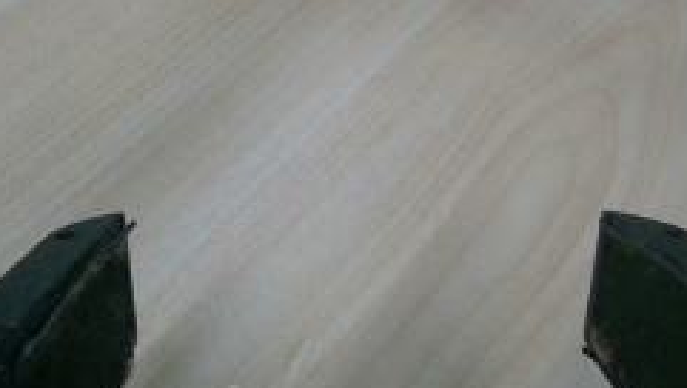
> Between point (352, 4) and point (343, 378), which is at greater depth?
point (352, 4)
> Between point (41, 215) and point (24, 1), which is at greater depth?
point (24, 1)
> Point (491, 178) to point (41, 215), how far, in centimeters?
roughly 9.9 centimetres
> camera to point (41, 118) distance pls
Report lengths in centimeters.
roughly 13.6 centimetres
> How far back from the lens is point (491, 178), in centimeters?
roughly 14.5 centimetres
